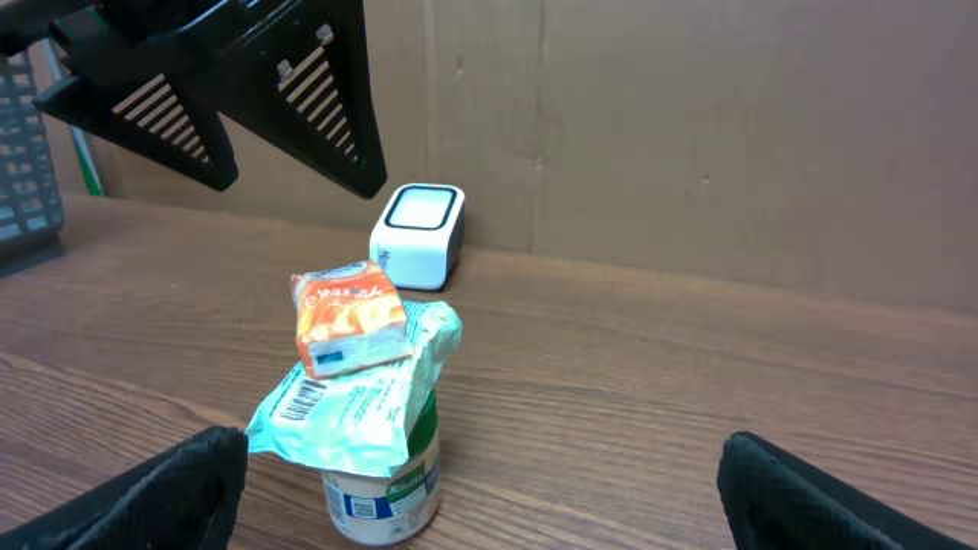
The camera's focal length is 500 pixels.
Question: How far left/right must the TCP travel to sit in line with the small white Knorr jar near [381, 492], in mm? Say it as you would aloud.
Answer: Fifty-three millimetres left

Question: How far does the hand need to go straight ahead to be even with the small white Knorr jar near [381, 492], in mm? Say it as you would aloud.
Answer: One hundred ten millimetres

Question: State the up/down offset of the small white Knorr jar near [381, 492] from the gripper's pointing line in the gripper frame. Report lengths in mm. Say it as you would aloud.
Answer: One hundred thirty-five millimetres down

